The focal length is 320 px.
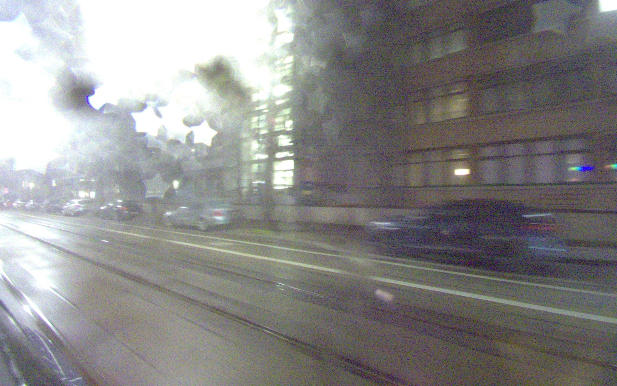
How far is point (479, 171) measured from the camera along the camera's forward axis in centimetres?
1972

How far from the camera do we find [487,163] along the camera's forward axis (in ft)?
64.9

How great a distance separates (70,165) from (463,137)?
3521 centimetres

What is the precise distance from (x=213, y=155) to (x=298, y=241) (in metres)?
30.5

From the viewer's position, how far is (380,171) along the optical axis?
64.1 feet

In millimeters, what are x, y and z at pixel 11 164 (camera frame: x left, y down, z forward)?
(48000, -4291, 52620)

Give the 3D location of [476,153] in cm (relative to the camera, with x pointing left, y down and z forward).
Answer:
(-1066, -229, 1976)

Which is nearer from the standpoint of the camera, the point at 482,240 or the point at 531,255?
the point at 531,255

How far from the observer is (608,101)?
1586cm

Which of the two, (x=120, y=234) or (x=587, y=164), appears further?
(x=587, y=164)

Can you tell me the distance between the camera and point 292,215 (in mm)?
17418

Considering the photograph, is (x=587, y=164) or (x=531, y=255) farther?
(x=587, y=164)

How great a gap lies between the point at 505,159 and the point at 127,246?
1989 cm

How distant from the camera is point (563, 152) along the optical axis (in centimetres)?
1719

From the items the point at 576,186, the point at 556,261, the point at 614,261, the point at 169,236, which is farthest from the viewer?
the point at 576,186

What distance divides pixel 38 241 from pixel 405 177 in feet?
65.1

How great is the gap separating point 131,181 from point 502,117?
54210mm

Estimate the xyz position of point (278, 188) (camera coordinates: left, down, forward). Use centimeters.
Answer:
(195, -29, 2463)

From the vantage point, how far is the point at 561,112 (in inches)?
671

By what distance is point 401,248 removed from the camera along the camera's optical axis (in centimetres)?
829

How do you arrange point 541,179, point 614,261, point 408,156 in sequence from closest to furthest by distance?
point 614,261
point 541,179
point 408,156

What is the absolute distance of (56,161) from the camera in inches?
1323

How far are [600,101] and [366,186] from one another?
1255 cm
